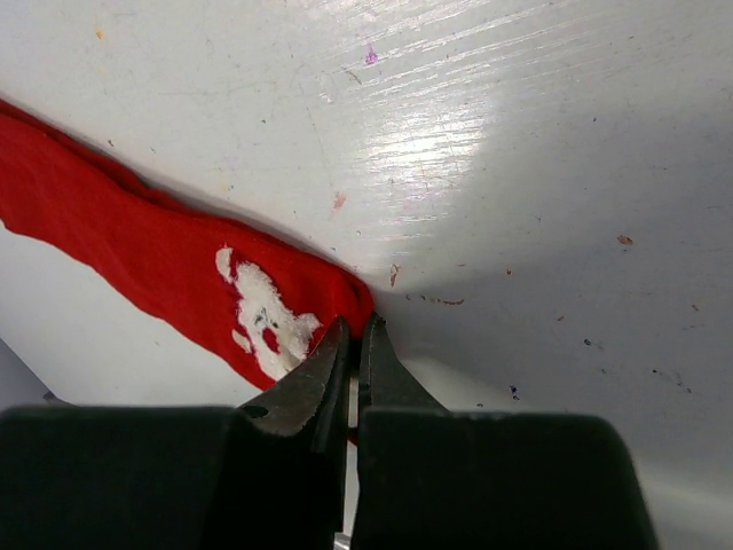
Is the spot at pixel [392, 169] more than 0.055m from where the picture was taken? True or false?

true

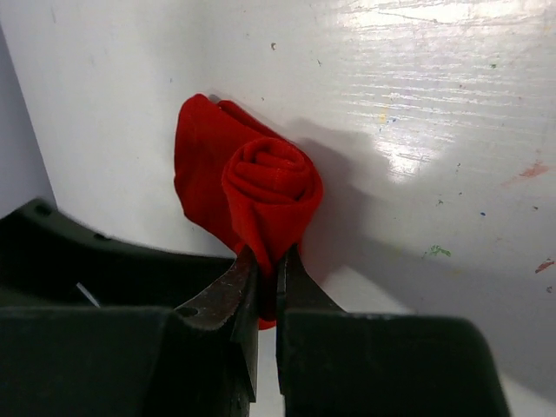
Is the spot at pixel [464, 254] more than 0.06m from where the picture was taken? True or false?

true

